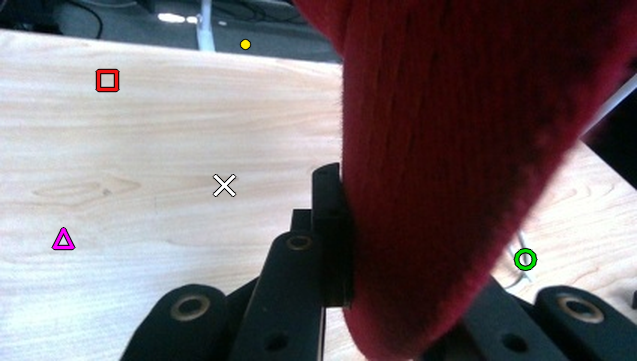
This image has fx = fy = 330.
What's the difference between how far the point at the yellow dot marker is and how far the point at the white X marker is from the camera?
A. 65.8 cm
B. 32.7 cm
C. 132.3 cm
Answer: C. 132.3 cm
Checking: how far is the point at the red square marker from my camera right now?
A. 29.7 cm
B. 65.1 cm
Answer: A. 29.7 cm
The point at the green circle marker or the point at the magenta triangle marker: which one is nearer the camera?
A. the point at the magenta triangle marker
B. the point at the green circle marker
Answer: A. the point at the magenta triangle marker
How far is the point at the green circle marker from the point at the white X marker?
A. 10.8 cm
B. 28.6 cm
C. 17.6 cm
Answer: B. 28.6 cm
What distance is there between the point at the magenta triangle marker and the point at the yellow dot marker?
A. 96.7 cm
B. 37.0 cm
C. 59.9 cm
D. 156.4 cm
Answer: D. 156.4 cm
